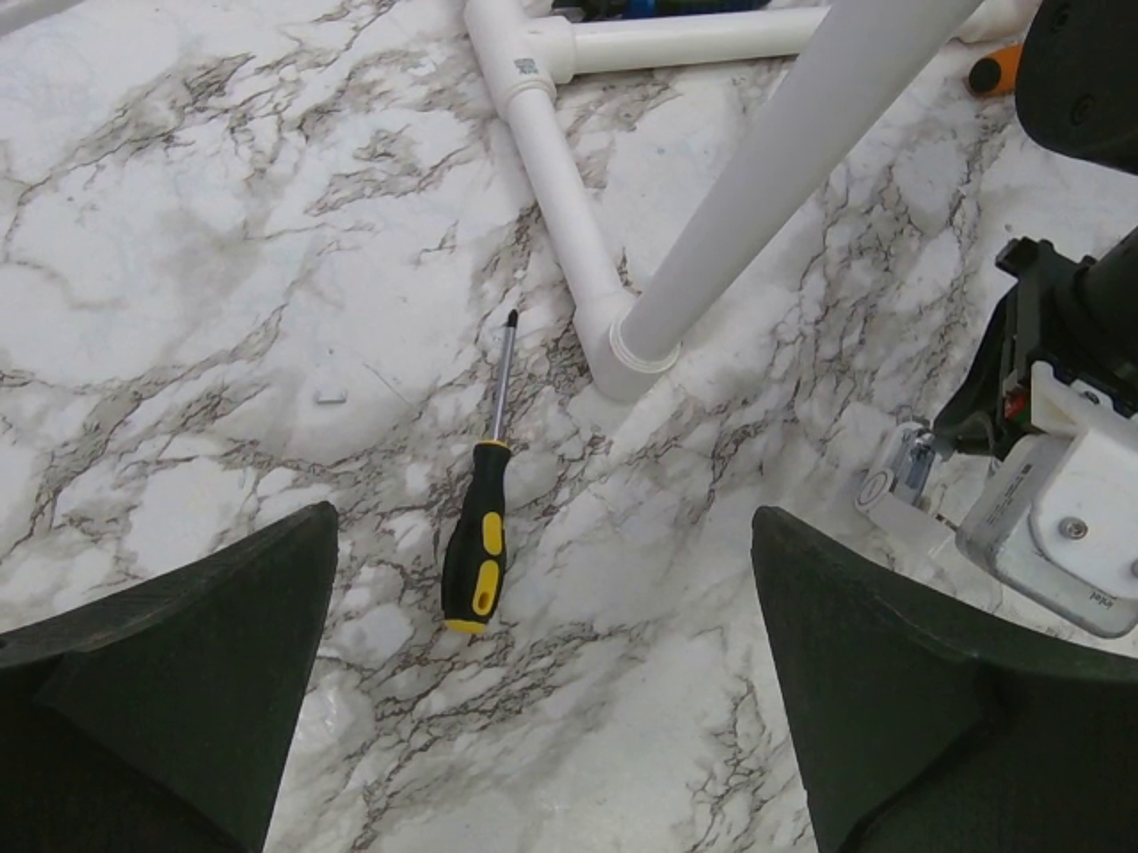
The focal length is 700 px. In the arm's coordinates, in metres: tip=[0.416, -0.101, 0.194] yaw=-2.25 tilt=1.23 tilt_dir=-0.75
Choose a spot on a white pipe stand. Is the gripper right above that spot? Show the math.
White pipe stand: at (866, 48)
Spot straight below the gripper: (492, 605)
Offset right in the picture ≈ 0.065 m
Offset up in the picture ≈ 0.100 m
Picture right, in the arm's axes = (cos(yaw), sin(yaw)) = (cos(-2.25), sin(-2.25)) = (-0.628, -0.778)
Picture up, in the arm's axes = (-sin(yaw), cos(yaw)) = (0.778, -0.628)
Move = offset right * picture right + offset up * picture up = 0.065 * (-0.628, -0.778) + 0.100 * (0.778, -0.628) = (0.037, -0.113) m
New position = tip + move = (0.416, -0.101) + (0.037, -0.113) = (0.453, -0.214) m
Length of the move = sqrt(0.037^2 + (-0.113)^2) = 0.119 m
Lined up (within 0.02 m)? 0.119 >= 0.02, so no
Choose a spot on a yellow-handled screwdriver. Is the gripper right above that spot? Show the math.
Yellow-handled screwdriver: at (475, 550)
Spot straight below the gripper: (492, 605)
Offset right in the picture ≈ -0.008 m
Offset up in the picture ≈ 0.023 m
Picture right, in the arm's axes = (cos(yaw), sin(yaw)) = (cos(-2.25), sin(-2.25)) = (-0.628, -0.778)
Picture up, in the arm's axes = (-sin(yaw), cos(yaw)) = (0.778, -0.628)
Move = offset right * picture right + offset up * picture up = -0.008 * (-0.628, -0.778) + 0.023 * (0.778, -0.628) = (0.023, -0.008) m
New position = tip + move = (0.416, -0.101) + (0.023, -0.008) = (0.439, -0.109) m
Length of the move = sqrt(0.023^2 + (-0.008)^2) = 0.024 m
Lined up (within 0.02 m)? 0.024 >= 0.02, so no
